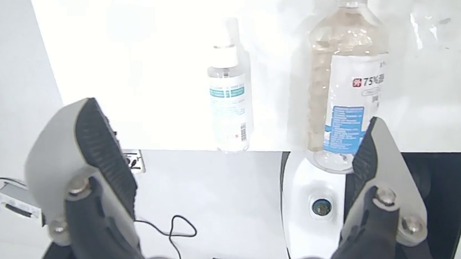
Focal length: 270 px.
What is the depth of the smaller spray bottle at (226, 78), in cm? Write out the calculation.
True size ~ 13.8 cm
Opposite edges: (221, 21), (233, 152)
Size in the image = sqrt((233 - 221)**2 + (152 - 21)**2) = 132 px
Distance from the camera = focal length * true size / size in the image = 270 * 13.8 / 132 = 28.2 cm
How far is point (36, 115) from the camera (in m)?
1.06
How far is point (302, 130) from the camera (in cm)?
31.0
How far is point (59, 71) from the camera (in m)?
0.31
